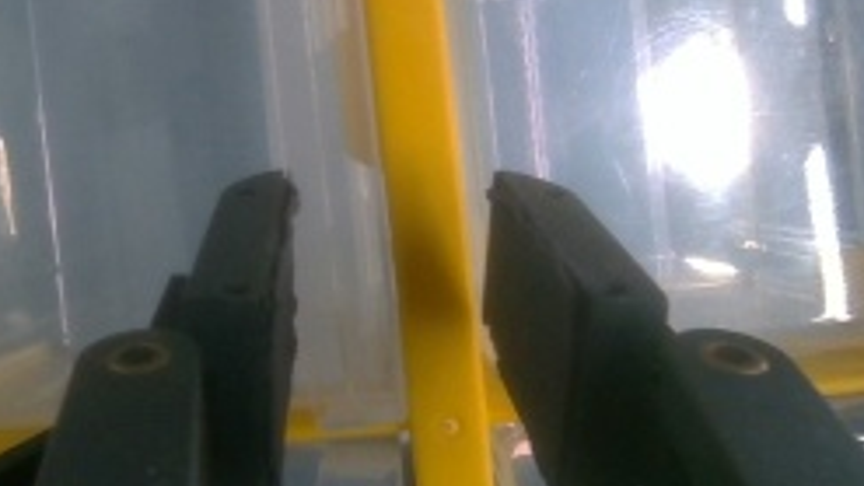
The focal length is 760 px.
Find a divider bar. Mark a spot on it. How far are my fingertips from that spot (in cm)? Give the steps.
Where the fingertips would meet: pixel (384, 222), depth ~ 11.2 cm
Divider bar: pixel (407, 159), depth ~ 11.3 cm
Forward = object depth - fingertip depth = 11.3 - 11.2 = 0.1 cm
Right of the fingertips ~ 0.4 cm
Down from the fingertips ~ -0.9 cm
Distance = sqrt(forward**2 + right**2 + down**2) = sqrt(0.1**2 + 0.4**2 + (-0.9)**2) = 1.0 cm
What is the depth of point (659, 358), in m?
0.07
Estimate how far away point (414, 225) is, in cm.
11.3
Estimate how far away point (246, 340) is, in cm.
7.3
